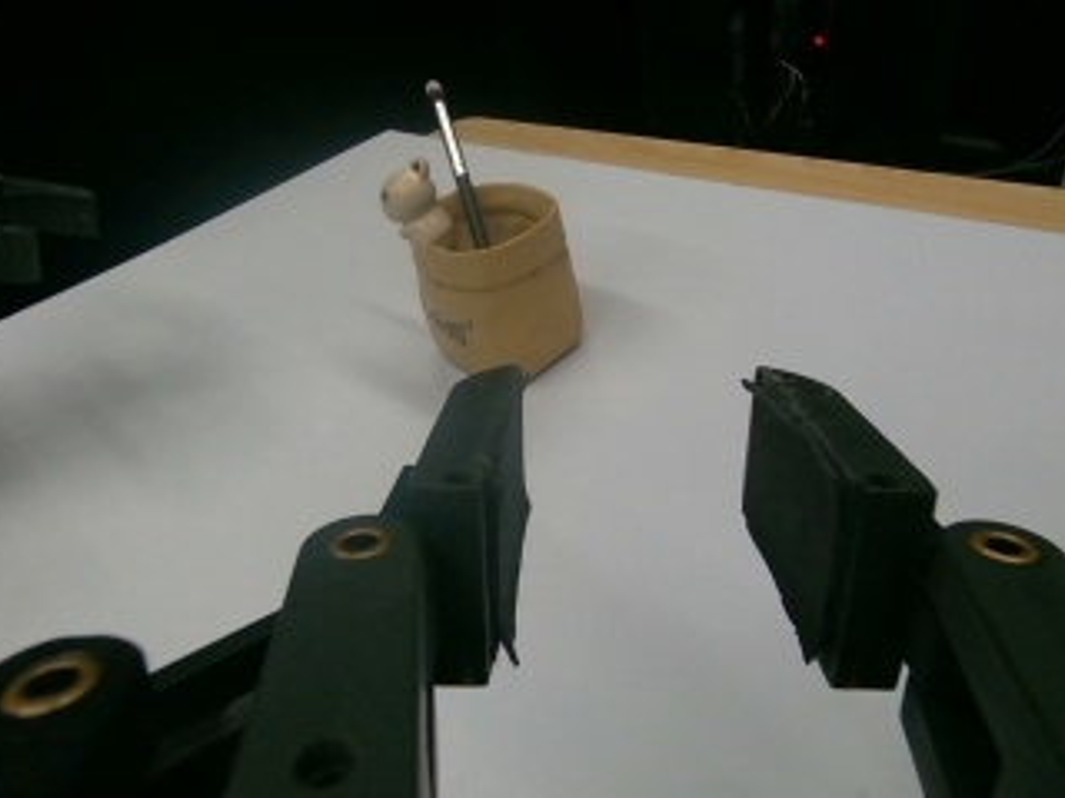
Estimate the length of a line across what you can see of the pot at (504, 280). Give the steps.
True size ≈ 7.5 cm
Edges: (420, 299), (569, 265)
Size in the image = √((569 − 420)² + (299 − 265)²) = 153 px
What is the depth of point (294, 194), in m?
0.634
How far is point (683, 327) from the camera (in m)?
0.375
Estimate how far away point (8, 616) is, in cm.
30.3
